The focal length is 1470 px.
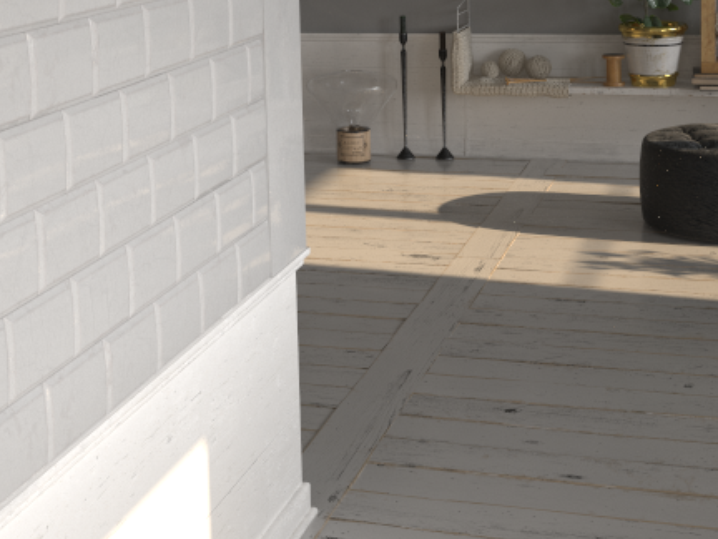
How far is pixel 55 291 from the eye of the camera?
2047mm

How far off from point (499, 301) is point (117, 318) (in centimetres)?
273

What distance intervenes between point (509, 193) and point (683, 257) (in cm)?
117

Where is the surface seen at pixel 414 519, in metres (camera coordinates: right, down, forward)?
(0.12, 0.53, 3.32)

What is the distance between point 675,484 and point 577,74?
12.3 feet

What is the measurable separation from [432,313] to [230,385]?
1969 mm

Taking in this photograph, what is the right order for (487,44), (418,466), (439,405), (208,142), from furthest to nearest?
(487,44)
(439,405)
(418,466)
(208,142)

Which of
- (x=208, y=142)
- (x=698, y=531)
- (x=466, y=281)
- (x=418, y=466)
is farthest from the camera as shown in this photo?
(x=466, y=281)

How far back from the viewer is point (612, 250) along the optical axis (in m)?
5.44

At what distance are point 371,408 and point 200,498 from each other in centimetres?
128

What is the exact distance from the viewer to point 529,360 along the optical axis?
430 cm

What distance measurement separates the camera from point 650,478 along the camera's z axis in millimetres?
3513

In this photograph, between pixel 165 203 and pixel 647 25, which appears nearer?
pixel 165 203

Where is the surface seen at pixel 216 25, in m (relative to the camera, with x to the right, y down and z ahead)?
(-0.25, -0.43, 2.57)

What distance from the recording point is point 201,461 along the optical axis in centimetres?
270

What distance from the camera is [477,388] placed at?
408 cm

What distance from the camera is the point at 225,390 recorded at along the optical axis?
9.19 ft

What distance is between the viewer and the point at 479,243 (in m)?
5.55

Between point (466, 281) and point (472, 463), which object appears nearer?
point (472, 463)

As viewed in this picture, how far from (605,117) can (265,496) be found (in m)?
4.28

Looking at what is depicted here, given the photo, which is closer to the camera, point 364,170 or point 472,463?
point 472,463

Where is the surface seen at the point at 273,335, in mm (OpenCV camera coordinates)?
(-176, 131, 3060)

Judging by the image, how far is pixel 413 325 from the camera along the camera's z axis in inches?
182
